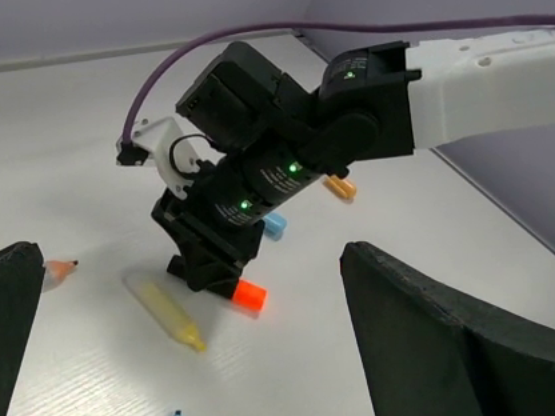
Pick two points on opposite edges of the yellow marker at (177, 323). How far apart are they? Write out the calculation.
Real size ≈ 9.0 cm
Opposite edges: (138, 284), (204, 349)
Apparent size = √((204 − 138)² + (349 − 284)²) = 93 px
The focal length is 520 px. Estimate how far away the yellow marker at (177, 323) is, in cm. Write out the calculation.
Distance from the camera = focal length × real size ÷ apparent size = 520 × 9.0 ÷ 93 = 50.3 cm
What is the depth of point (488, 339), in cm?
7.6
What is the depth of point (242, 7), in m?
0.951
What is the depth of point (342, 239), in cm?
64.8
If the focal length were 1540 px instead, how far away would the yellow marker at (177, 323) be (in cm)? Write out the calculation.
Distance from the camera = focal length × real size ÷ apparent size = 1540 × 9.0 ÷ 93 = 149.0 cm
